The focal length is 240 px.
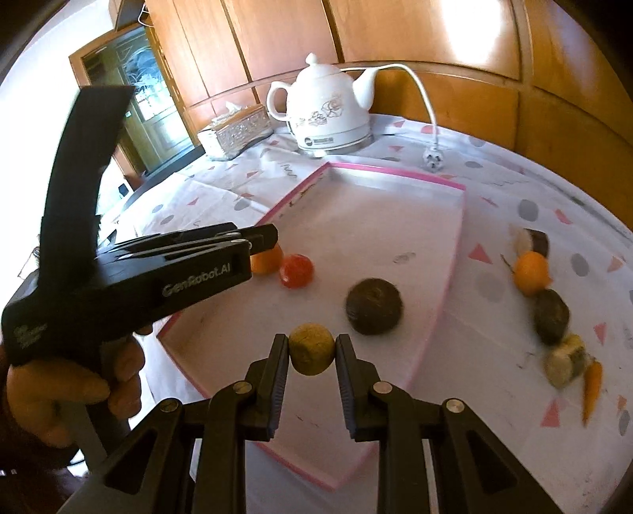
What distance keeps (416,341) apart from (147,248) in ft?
0.645

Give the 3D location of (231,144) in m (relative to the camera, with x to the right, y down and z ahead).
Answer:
(-0.197, -0.324, 0.515)

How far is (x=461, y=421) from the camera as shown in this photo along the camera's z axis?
0.056 meters

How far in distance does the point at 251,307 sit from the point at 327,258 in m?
0.085

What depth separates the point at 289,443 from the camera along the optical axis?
13.4 centimetres

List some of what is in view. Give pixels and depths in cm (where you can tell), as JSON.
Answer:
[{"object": "small brown fruit", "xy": [311, 354], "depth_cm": 11.1}, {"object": "pink-edged tray", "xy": [451, 276]}]

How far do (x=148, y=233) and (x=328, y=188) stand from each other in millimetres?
342

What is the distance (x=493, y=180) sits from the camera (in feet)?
0.863

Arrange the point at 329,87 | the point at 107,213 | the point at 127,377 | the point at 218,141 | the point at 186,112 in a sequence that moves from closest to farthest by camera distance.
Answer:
1. the point at 127,377
2. the point at 329,87
3. the point at 218,141
4. the point at 186,112
5. the point at 107,213

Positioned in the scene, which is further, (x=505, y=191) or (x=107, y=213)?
(x=107, y=213)

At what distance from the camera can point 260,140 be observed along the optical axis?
0.565 m

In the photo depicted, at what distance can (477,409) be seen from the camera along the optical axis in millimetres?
120

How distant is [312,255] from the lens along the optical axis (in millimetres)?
238

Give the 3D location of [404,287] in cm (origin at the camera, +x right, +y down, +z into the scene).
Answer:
(7.8, 1.0, 19.2)

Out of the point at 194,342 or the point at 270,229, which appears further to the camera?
the point at 194,342

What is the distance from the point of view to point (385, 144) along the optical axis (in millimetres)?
384

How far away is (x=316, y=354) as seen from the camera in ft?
0.365

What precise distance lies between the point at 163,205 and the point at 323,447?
0.552 m
